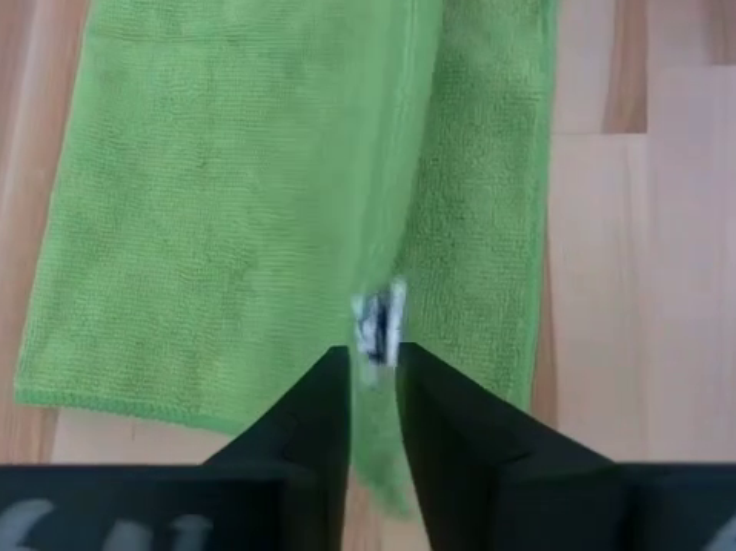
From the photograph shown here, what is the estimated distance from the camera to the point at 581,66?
19.7 cm

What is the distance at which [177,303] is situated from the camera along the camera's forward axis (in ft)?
0.638

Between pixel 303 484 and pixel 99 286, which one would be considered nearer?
pixel 303 484

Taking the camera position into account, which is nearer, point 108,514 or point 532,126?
point 108,514

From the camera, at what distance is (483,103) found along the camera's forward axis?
0.197m

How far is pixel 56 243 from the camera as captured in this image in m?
0.204

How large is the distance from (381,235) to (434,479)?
11.6 centimetres

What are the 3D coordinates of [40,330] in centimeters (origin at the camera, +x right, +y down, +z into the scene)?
(-13.9, 2.3, 19.8)

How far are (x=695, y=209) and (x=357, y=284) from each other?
123 mm

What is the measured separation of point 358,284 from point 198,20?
14.0cm

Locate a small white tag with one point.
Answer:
(377, 320)

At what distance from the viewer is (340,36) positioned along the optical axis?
20.6cm

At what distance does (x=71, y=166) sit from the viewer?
209mm

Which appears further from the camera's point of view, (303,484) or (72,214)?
(72,214)

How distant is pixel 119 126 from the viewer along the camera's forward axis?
0.209 m

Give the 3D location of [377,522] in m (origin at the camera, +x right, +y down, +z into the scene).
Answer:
(0.003, 0.088, 0.176)

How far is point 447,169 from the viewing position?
19.4 cm
